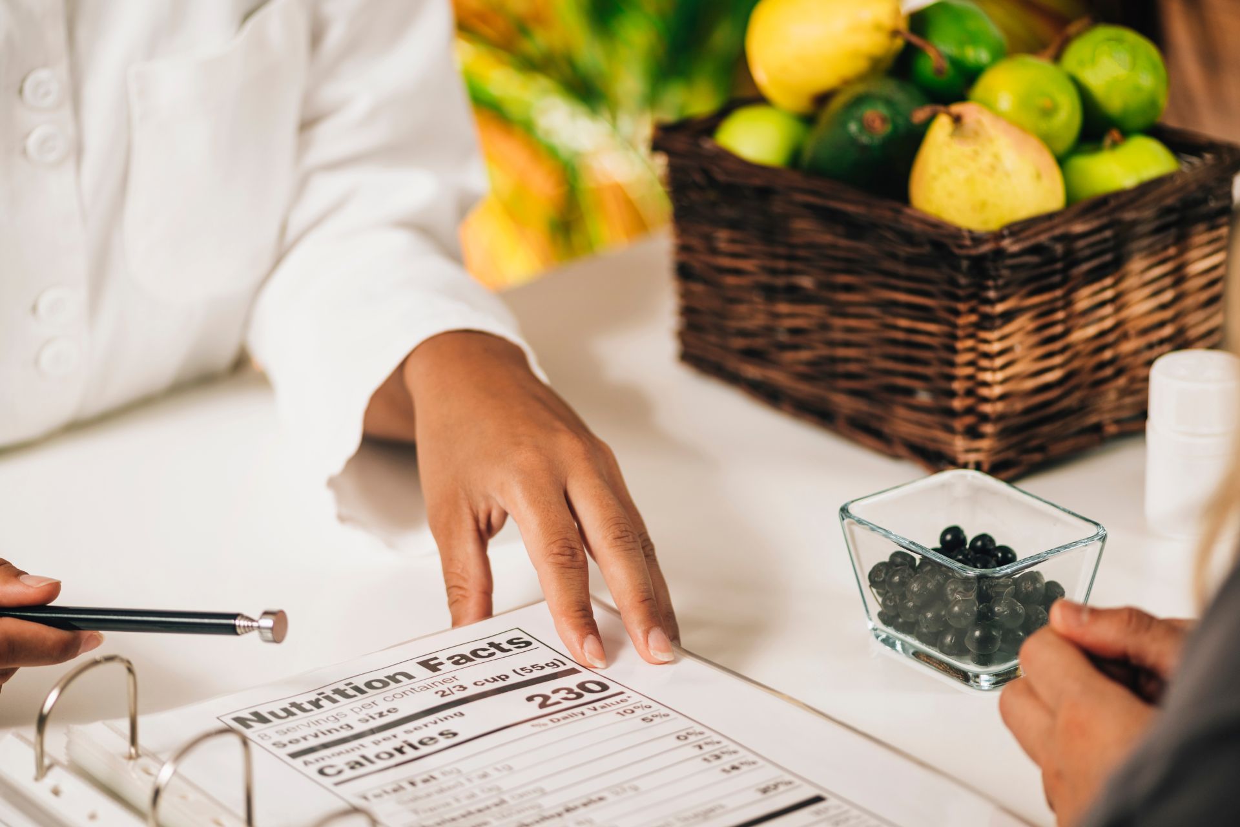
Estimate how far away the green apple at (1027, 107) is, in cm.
135.7
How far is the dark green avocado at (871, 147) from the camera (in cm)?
135.8
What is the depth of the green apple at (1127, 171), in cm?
135.9
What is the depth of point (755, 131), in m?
1.43
